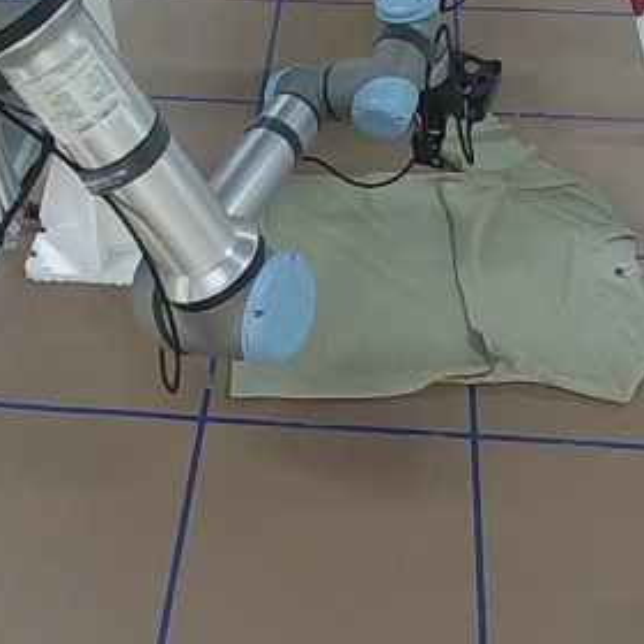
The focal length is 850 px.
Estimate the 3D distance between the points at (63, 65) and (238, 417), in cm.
66.0
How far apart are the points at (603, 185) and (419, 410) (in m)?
0.649
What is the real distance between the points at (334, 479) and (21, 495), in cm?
43.6
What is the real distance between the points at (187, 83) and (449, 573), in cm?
121.0
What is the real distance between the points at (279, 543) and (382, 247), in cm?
60.1
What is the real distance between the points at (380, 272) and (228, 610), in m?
0.650
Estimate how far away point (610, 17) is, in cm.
191.8
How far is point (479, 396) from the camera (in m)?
1.277
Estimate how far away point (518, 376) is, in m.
1.283
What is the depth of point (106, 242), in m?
1.401
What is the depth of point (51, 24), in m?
0.618
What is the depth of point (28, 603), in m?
1.086
